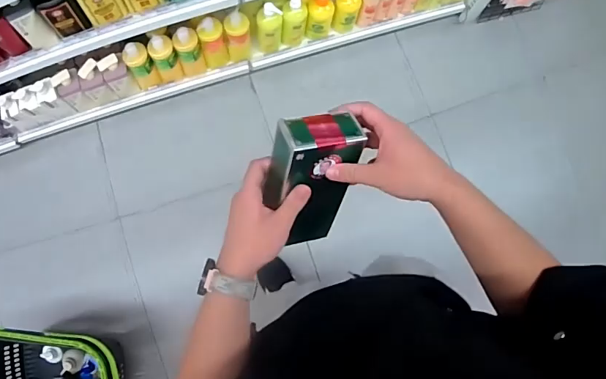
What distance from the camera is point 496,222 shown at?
451mm

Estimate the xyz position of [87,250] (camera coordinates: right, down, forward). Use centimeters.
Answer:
(-73.2, 22.8, 142.0)

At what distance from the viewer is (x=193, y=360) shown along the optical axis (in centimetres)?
47.7

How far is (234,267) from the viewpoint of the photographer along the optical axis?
1.620ft

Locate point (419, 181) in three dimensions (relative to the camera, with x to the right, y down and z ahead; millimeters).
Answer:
(124, -6, 469)

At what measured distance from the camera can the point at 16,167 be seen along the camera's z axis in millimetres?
1409

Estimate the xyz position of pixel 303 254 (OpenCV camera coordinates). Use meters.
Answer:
(0.003, 0.205, 1.430)

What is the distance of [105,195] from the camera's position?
1.45 meters

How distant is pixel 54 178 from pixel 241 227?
4.004ft

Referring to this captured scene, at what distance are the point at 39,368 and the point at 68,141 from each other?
80.5 centimetres

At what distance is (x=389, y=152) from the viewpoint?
47.9cm

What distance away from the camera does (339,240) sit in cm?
149.5

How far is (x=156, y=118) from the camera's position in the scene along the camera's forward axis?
148.3 centimetres

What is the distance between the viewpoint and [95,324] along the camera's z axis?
1332 mm
